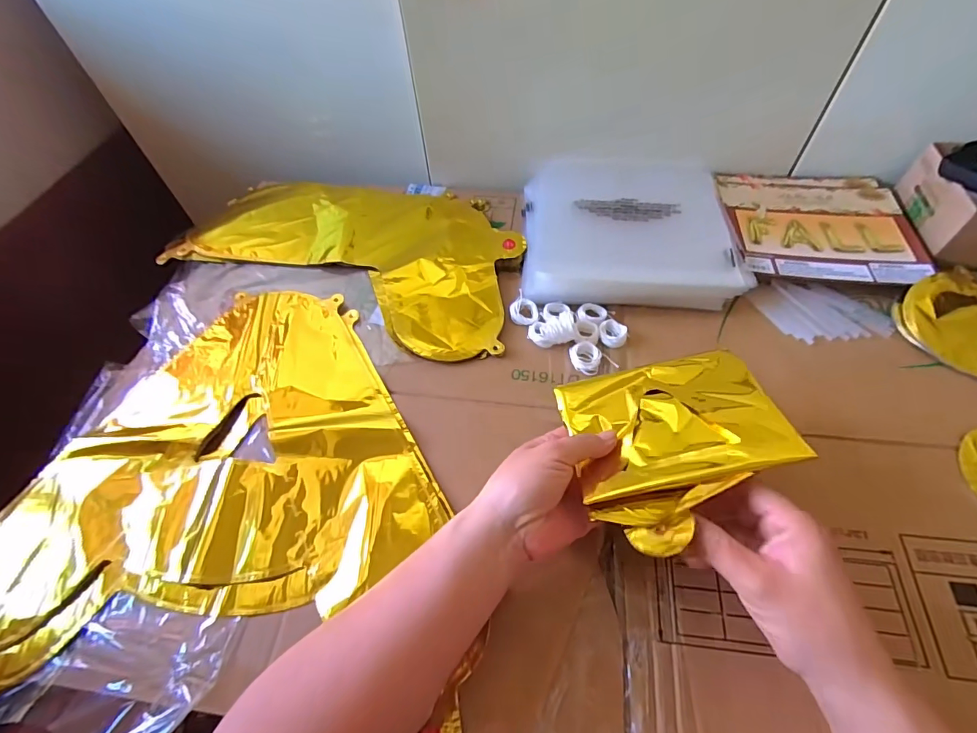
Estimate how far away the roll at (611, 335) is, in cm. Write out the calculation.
Endpoints: (612, 318), (612, 348)
Actual size ≈ 3.0 cm
Apparent size = 348 - 318 = 30 px
Focal length ≈ 460 px
Distance = focal length × actual size / apparent size = 460 × 3.0 / 30 = 46.0 cm
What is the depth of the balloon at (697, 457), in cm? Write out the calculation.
Endpoints: (583, 503), (757, 381)
Actual size ≈ 15.0 cm
Apparent size = √((757 - 583)² + (503 - 381)²) = 213 px
Distance = focal length × actual size / apparent size = 460 × 15.0 / 213 = 32.4 cm
